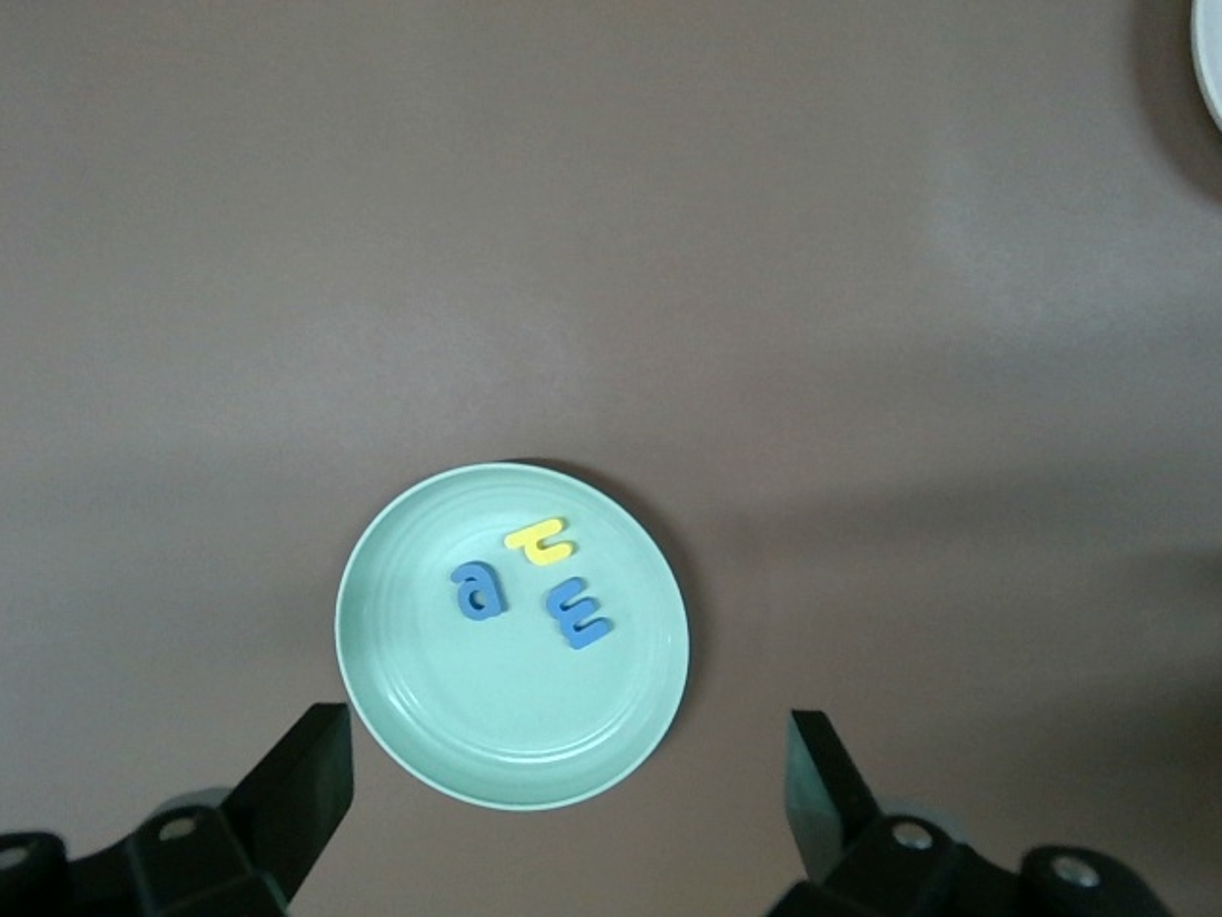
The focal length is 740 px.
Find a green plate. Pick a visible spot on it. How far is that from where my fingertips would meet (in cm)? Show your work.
Where the fingertips would meet: at (570, 746), depth ≈ 16.4 cm
Green plate: at (506, 717), depth ≈ 43.5 cm
Forward = object depth - fingertip depth = 43.5 - 16.4 = 27.1 cm
Right of the fingertips ≈ -5.4 cm
Down from the fingertips ≈ 8.5 cm
Total distance = √(forward² + right² + down²) = √(27.1² + (-5.4)² + 8.5²) = 28.9 cm
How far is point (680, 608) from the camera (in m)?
0.393
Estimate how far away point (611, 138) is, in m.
0.394
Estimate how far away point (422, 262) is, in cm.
41.2
